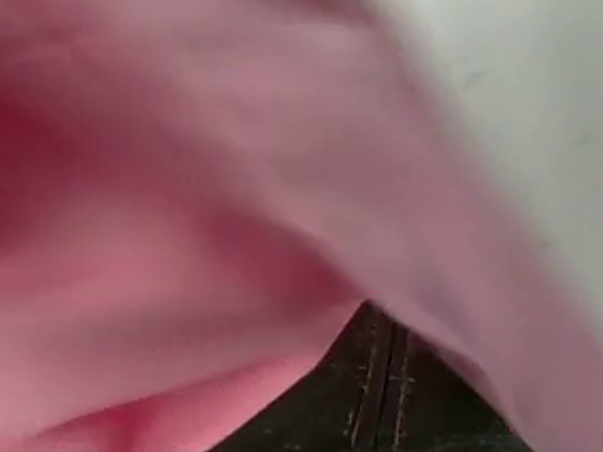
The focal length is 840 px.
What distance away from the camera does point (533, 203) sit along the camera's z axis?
0.32m

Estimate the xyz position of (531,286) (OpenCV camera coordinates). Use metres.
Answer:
(0.086, 0.023, 0.302)

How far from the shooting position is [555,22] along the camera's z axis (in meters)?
0.37

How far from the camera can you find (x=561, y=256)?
0.31 meters

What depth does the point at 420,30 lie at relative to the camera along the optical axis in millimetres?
378

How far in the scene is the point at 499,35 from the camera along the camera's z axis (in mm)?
371

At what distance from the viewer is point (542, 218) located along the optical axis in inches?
12.57

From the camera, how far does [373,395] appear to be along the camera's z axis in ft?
0.33

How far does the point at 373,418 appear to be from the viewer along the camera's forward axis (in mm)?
92

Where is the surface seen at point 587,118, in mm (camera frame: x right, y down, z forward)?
(121, -46, 341)

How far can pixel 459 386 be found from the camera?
10.0 centimetres

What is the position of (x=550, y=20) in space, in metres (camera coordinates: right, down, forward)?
(0.114, -0.094, 0.371)
